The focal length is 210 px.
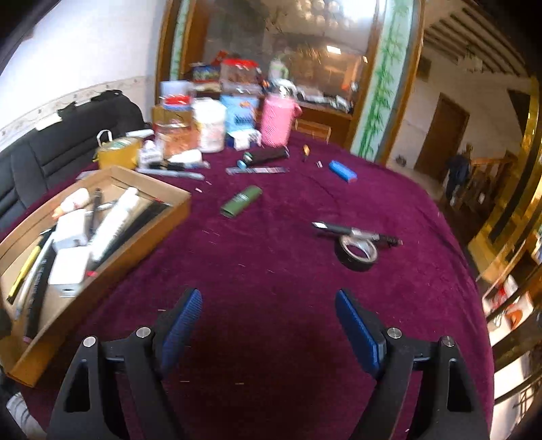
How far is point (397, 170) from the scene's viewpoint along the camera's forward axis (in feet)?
10.590

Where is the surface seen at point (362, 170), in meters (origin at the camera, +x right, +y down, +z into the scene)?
(0.267, -0.177, 0.525)

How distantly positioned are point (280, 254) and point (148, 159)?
1.032ft

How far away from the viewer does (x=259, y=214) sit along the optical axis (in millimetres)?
294

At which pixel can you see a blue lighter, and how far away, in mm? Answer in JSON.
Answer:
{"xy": [342, 171], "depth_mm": 450}

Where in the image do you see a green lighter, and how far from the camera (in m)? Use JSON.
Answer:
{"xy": [241, 200], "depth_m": 0.294}

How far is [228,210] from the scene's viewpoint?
0.273 meters

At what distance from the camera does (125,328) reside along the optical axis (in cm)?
13.9

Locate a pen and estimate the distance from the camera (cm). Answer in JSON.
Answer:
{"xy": [356, 232], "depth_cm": 25.6}

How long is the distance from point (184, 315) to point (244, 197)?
230mm

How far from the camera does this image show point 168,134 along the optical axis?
33.8 centimetres

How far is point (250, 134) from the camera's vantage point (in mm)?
477

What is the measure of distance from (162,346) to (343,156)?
2.150ft

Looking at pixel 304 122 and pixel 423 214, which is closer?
pixel 423 214

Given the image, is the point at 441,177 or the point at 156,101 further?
the point at 441,177

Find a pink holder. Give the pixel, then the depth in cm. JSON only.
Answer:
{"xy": [278, 123], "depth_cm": 48.3}

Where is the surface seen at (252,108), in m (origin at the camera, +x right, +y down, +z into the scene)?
(-0.038, -0.319, 0.461)

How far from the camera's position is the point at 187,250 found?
0.221 metres

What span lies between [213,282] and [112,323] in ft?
0.368

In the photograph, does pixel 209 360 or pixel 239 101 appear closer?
pixel 209 360

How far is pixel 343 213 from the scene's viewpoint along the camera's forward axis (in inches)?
13.16

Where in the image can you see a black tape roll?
(356,252)
